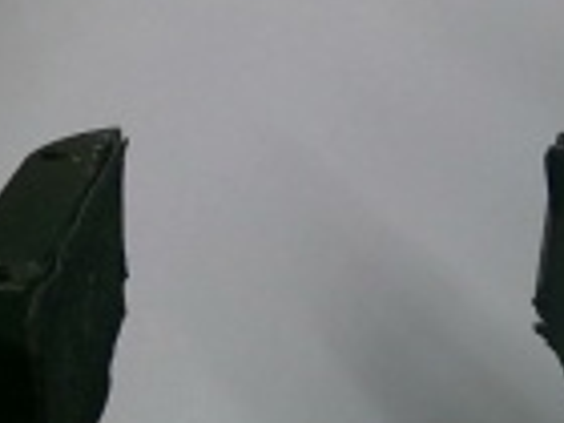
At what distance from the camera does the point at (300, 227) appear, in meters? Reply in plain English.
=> The distance from the camera to the point at (300, 227) is 0.182 m.
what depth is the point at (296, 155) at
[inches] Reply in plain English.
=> In this image, the depth of the point at (296, 155) is roughly 7.5 in.
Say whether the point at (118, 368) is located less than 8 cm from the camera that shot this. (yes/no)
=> no
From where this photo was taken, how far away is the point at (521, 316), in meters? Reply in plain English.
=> The depth of the point at (521, 316) is 0.157 m.
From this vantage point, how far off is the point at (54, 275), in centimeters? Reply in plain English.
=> From where the picture was taken, the point at (54, 275) is about 7.3 cm away.
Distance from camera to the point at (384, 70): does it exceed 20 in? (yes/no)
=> no
